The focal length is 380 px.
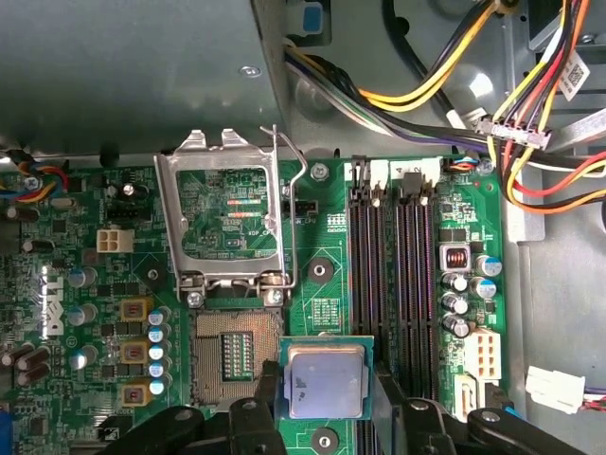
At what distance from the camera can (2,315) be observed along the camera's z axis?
0.557 ft

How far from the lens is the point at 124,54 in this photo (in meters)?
0.090

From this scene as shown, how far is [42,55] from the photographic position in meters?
0.090

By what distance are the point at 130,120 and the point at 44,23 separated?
0.061 metres

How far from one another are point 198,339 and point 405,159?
0.122 metres

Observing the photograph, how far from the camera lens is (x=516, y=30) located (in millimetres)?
172

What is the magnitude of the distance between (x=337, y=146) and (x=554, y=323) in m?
0.134

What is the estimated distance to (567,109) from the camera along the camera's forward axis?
0.168 meters

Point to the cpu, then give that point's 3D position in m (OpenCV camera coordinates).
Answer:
(324, 380), at (0.008, 0.059, 0.149)

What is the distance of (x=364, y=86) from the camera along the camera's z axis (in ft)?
0.588

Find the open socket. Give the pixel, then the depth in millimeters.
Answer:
(235, 355), 164 millimeters

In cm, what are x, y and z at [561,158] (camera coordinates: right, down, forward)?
(10.3, -3.0, 14.9)

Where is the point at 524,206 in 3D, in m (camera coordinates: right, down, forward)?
(0.088, -0.010, 0.147)

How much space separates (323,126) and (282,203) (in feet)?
0.156

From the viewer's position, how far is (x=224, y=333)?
164mm

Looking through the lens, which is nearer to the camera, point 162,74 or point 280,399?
point 162,74

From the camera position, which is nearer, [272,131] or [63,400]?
[272,131]

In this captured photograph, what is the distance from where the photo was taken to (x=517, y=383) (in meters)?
0.170

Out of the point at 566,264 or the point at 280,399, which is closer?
the point at 280,399
